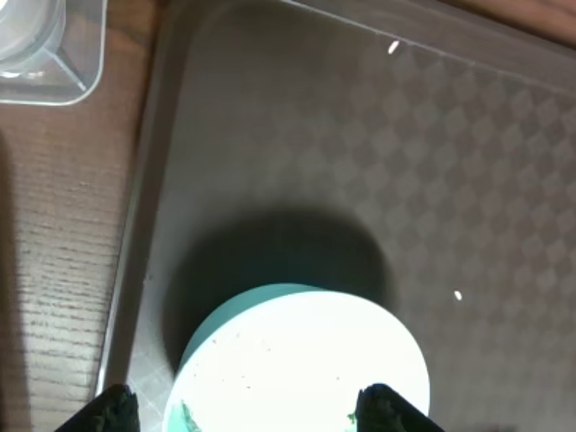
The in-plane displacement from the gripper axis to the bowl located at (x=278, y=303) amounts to 1.6 centimeters to the right and 4.5 centimeters down.
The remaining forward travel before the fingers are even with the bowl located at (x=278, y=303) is 10.6 centimeters.
